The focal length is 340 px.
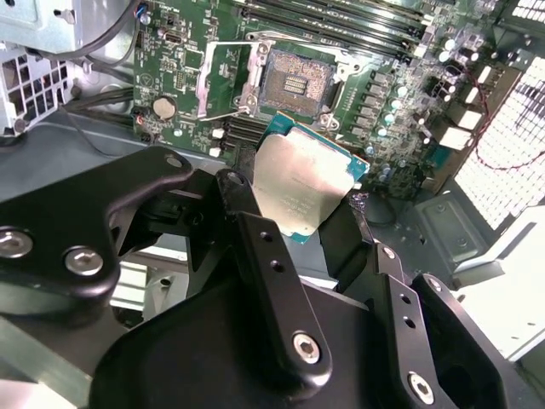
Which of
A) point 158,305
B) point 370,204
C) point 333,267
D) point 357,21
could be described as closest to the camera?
point 333,267

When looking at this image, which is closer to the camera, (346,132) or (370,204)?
(346,132)

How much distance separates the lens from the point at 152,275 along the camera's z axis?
0.455 m

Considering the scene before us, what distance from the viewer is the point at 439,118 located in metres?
0.309

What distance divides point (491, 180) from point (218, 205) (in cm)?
25.3

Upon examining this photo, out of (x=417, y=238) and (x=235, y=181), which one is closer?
(x=235, y=181)

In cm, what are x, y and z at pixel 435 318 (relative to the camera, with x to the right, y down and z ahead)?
(5.0, 3.5, 10.2)

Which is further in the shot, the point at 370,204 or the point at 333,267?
the point at 370,204

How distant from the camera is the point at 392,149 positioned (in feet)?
1.108

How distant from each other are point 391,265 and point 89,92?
333mm

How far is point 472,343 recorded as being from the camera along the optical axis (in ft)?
0.299

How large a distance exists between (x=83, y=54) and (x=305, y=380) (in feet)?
0.826

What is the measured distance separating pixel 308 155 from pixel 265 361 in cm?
9.3

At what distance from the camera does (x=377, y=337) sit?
0.081 m

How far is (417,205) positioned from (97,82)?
330 millimetres

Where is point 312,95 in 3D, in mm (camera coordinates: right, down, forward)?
(38, -97, 305)

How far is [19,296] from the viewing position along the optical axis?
0.183 feet

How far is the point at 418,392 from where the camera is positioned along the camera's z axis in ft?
0.213

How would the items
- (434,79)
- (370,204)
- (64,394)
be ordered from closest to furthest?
1. (64,394)
2. (434,79)
3. (370,204)

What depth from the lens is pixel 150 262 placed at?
22.8 cm

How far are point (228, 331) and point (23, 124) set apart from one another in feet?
0.929

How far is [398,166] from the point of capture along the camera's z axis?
0.349 m

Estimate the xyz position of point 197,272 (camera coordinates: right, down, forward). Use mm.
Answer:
(-23, 22, 105)
